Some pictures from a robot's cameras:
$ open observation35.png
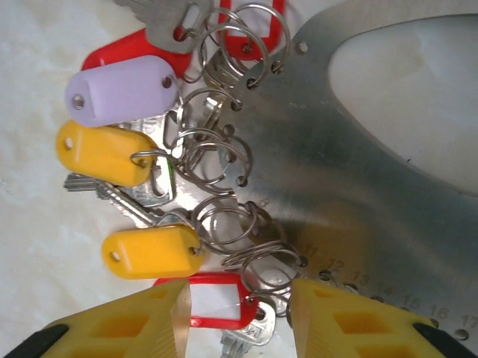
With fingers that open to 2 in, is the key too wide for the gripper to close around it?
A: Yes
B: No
B
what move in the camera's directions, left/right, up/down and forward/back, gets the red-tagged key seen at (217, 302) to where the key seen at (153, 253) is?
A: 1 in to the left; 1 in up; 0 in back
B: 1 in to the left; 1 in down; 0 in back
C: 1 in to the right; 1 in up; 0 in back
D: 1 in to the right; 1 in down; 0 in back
A
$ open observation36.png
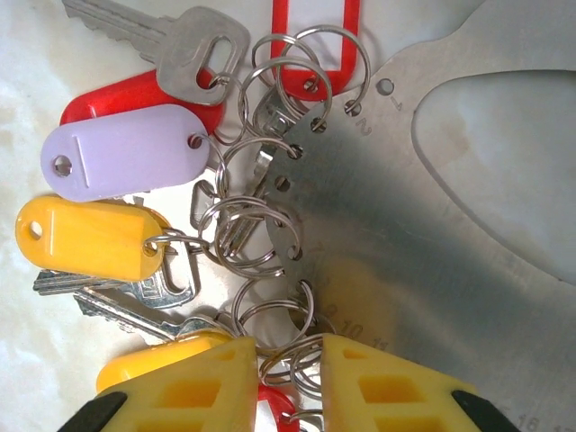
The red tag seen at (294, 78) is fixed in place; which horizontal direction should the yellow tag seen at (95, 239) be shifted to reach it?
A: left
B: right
B
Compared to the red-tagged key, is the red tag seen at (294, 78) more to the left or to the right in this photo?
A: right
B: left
A
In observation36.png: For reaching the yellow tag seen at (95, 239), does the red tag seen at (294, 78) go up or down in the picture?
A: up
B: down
B
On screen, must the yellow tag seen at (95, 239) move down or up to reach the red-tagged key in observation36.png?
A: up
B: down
A
